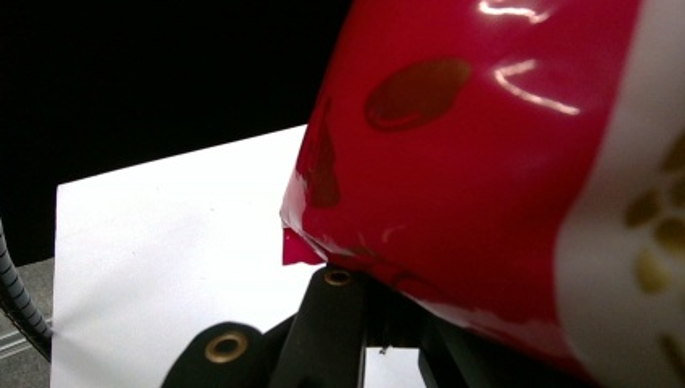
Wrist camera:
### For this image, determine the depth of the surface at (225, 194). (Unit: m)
About 0.320 m.

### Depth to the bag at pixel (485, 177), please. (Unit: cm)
About 5.1 cm.

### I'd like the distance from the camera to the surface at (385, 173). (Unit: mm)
About 62 mm.

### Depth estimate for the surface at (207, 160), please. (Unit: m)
About 0.375 m.

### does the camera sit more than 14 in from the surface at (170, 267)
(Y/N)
N.

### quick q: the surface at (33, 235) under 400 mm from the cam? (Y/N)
N.

